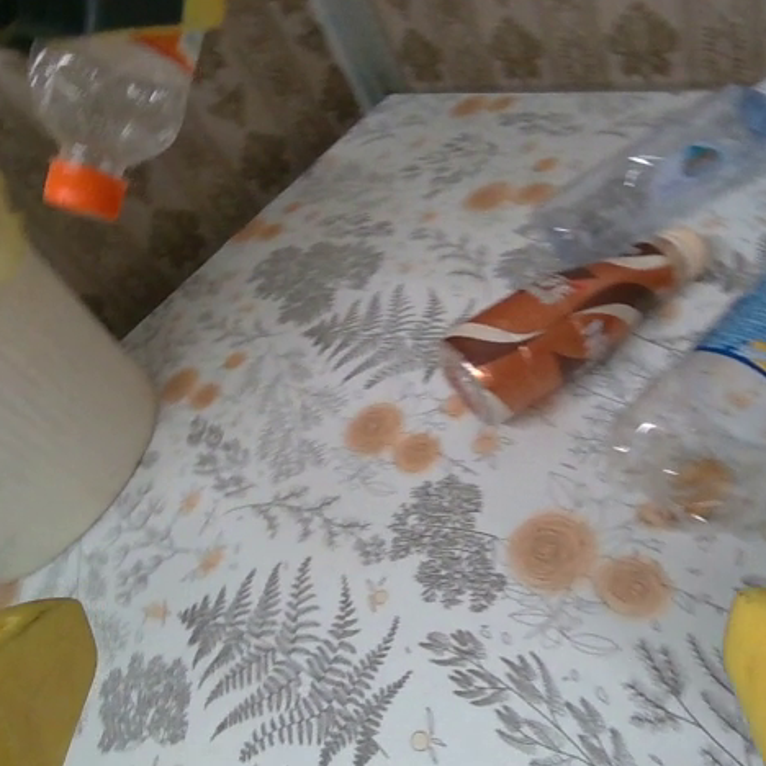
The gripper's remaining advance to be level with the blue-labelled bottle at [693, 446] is 162 mm.
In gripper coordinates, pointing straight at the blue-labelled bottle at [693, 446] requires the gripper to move down.
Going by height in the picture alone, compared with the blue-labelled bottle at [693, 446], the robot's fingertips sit lower.
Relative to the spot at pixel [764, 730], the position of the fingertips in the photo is higher.
